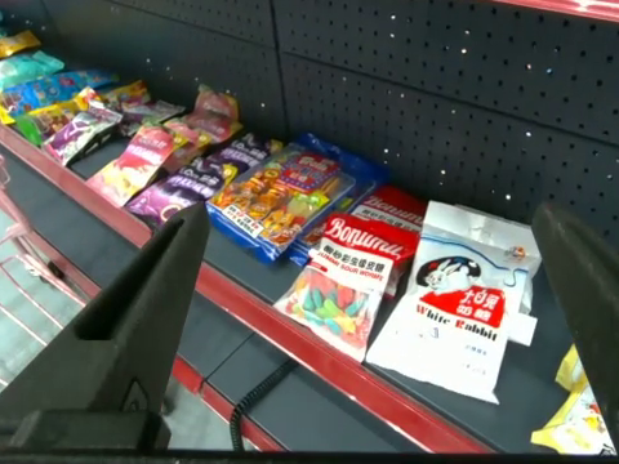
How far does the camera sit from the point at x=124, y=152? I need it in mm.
755 millimeters
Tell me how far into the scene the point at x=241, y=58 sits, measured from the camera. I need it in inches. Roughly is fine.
29 inches
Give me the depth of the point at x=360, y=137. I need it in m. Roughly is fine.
0.66 meters
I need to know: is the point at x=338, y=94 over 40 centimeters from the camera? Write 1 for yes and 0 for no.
1
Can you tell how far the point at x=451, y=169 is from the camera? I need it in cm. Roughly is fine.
59 centimeters
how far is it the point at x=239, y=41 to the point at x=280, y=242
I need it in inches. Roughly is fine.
15 inches
